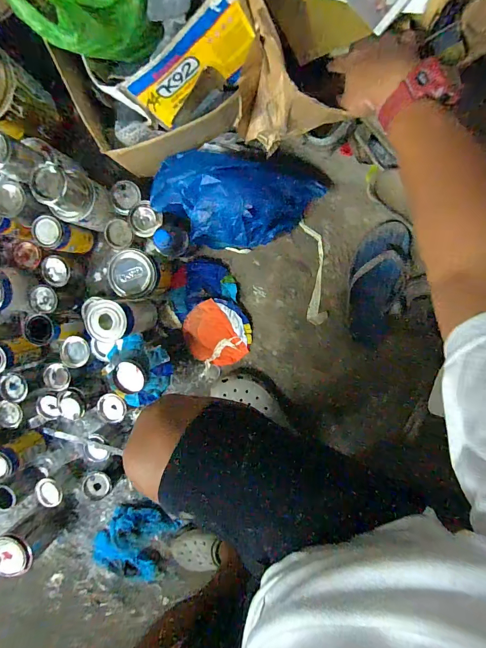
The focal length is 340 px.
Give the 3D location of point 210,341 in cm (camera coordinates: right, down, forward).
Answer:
(-8.1, 4.3, 83.3)

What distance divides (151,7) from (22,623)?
1436 millimetres

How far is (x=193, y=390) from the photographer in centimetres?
85.6

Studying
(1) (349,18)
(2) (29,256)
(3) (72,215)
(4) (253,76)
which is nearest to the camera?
(1) (349,18)

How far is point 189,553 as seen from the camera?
32.99 inches

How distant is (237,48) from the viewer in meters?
0.539

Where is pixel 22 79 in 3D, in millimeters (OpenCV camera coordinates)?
(-428, -474, 657)

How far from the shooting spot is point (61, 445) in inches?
36.60

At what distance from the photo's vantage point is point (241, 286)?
0.828 meters

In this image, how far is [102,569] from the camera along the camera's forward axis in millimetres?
930

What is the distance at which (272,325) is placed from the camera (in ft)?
2.721

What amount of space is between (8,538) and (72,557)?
7.89 inches

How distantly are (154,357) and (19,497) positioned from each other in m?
0.562

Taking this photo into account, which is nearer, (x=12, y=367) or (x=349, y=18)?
(x=349, y=18)

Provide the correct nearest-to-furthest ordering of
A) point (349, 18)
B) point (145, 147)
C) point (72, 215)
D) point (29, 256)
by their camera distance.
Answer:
point (349, 18)
point (145, 147)
point (72, 215)
point (29, 256)

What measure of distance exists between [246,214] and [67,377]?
56.5 centimetres

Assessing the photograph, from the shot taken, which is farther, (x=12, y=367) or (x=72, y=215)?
(x=12, y=367)

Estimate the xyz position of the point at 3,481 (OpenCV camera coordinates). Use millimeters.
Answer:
(-604, 396, 852)

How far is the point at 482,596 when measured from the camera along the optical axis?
0.175 meters

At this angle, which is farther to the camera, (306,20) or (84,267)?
(84,267)

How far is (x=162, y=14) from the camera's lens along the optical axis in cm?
51.6

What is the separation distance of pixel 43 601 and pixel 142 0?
4.559ft

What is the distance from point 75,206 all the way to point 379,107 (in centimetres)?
59.2
